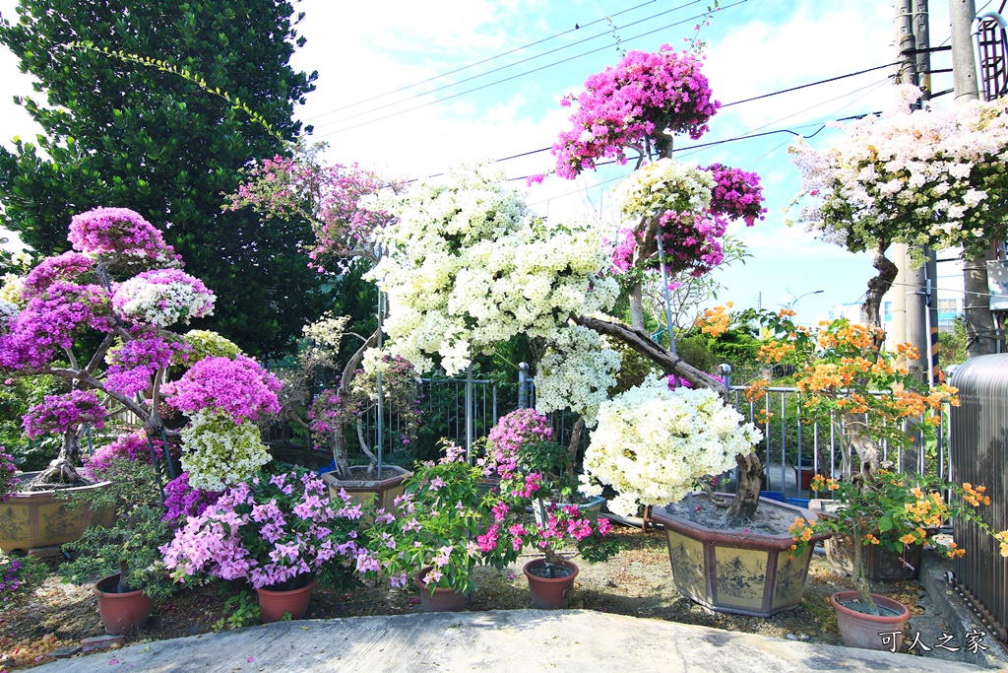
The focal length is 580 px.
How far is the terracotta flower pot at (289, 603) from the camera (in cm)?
361.7
